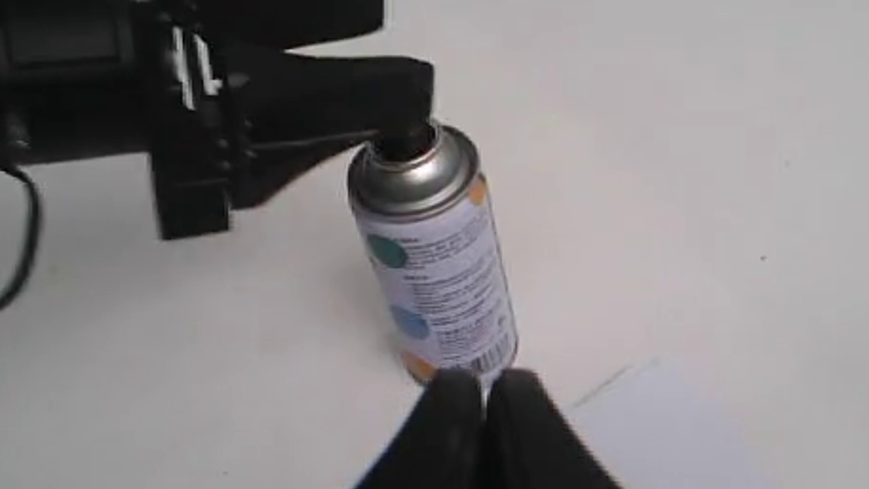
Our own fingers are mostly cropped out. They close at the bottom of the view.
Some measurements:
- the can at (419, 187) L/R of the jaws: left
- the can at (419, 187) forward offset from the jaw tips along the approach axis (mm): 245
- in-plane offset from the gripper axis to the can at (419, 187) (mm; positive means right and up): [-18, -40]
